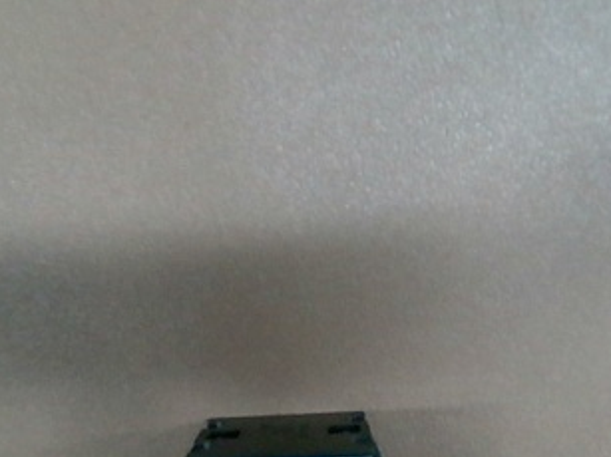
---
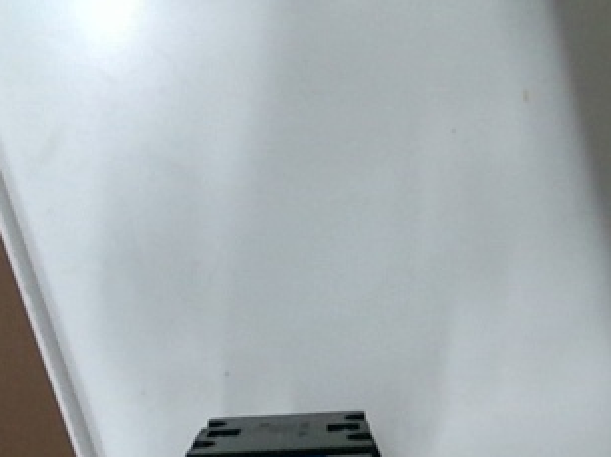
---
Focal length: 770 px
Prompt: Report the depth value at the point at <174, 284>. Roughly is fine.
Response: Depth: 0.20 meters.

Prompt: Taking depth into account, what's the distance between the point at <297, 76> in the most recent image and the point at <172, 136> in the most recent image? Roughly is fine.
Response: 0.03 meters

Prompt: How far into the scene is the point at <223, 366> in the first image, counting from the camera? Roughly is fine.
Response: The point at <223, 366> in the first image sits about 0.15 meters away.

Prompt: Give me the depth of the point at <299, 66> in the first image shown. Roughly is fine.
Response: Approximately 0.15 meters.

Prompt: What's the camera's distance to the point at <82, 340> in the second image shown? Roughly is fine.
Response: The depth is 0.20 meters.

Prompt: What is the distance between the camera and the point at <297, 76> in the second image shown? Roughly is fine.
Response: Close to 0.20 meters.

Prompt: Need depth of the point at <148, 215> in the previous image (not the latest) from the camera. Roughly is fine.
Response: Around 0.15 meters.

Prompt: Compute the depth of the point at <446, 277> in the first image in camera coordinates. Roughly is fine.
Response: About 0.15 meters.

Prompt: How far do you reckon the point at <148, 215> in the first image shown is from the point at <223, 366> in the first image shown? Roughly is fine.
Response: My estimate is 0.03 meters.

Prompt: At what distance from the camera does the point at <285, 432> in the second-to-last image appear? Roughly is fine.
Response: It's roughly 0.14 meters from the lens.

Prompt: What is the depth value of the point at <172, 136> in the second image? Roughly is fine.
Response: Around 0.20 meters.

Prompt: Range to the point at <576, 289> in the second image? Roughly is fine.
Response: Somewhere near 0.20 meters.

